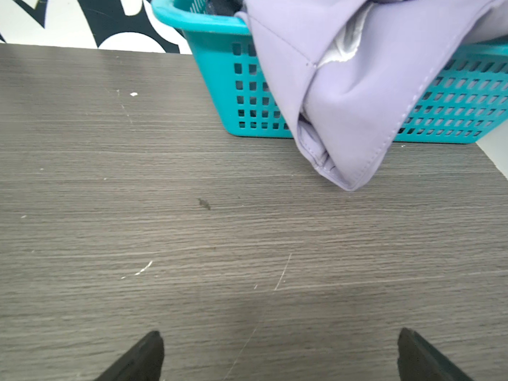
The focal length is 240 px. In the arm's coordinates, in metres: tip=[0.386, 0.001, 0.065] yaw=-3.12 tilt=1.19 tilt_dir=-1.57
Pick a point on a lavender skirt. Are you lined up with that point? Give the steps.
Lavender skirt: pixel (345, 97)
Going straight down, the gripper lands at: (282, 368)
Gap right in the image ≈ 0.028 m
Gap up in the image ≈ 0.103 m
Image right, in the arm's axes = (cos(yaw), sin(yaw)) = (cos(-3.12), sin(-3.12)) = (-1.000, -0.022)
Image up, in the arm's axes = (-sin(yaw), cos(yaw)) = (0.022, -1.000)
Move = gap right × image right + gap up × image up = 0.028 × (-1.000, -0.022) + 0.103 × (0.022, -1.000) = (-0.026, -0.104) m
Goal = tip + move = (0.386, 0.001) + (-0.026, -0.104) = (0.360, -0.103) m
Distance to move = √((-0.026)² + (-0.104)²) = 0.107 m
Lined up (within 0.02 m)? 0.107 ≥ 0.02, so no
